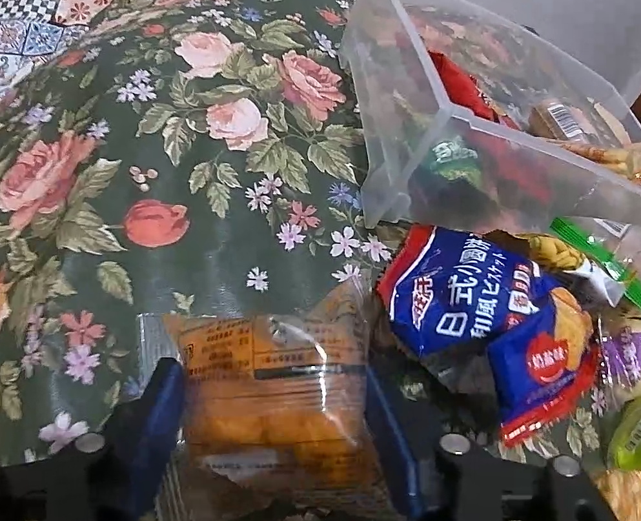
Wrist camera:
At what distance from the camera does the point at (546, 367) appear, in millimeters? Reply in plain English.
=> The camera is separated from the point at (546, 367) by 106 millimeters.
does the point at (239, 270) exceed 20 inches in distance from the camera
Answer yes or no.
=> No.
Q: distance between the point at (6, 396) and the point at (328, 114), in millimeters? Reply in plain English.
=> Measured point to point, the point at (6, 396) and the point at (328, 114) are 218 millimeters apart.
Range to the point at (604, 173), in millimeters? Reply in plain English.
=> In camera coordinates, the point at (604, 173) has a depth of 156 millimeters.
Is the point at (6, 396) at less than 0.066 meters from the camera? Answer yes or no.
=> No.
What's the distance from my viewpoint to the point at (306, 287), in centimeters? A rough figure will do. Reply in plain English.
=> The point at (306, 287) lies at roughly 17 centimeters from the camera.
